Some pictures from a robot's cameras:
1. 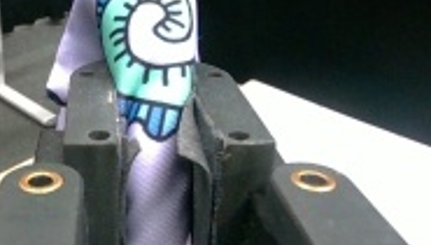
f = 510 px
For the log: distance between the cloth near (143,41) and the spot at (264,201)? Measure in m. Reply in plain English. About 0.04 m, straight-line.
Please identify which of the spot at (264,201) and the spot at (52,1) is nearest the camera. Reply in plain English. I'd say the spot at (264,201).
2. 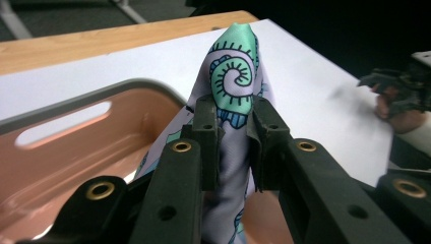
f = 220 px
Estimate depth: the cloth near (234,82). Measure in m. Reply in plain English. Roughly 0.10 m.
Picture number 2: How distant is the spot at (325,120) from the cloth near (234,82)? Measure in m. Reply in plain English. Best guess: 0.45 m.
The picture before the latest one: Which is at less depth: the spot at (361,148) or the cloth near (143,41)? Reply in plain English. The cloth near (143,41) is closer.
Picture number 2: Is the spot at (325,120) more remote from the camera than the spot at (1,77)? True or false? True.
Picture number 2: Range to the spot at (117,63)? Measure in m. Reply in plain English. That's 0.38 m.
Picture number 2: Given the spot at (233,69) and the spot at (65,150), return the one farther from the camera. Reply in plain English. The spot at (65,150).
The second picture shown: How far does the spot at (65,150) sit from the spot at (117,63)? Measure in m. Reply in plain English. Best guess: 0.20 m.
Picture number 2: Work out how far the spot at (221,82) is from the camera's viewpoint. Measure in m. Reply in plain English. The depth is 0.10 m.
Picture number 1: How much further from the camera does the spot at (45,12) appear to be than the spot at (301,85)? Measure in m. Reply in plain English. About 1.19 m.
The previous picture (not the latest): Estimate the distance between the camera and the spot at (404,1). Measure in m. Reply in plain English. Estimated at 1.25 m.
